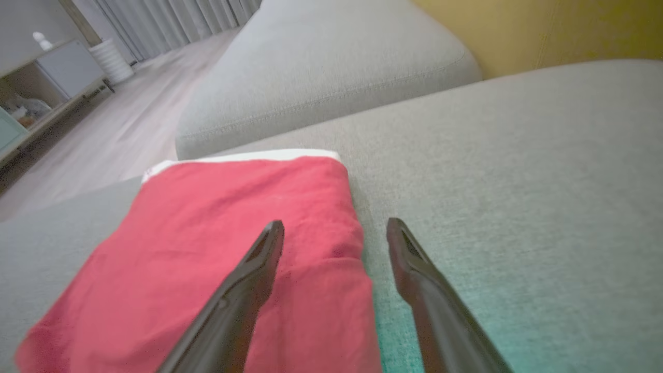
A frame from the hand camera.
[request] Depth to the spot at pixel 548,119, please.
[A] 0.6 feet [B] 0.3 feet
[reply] A
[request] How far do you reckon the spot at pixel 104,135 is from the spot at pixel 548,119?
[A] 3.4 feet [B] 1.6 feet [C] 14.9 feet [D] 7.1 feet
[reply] D
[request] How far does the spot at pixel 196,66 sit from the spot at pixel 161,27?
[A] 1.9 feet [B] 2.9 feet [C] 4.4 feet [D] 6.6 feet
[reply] C
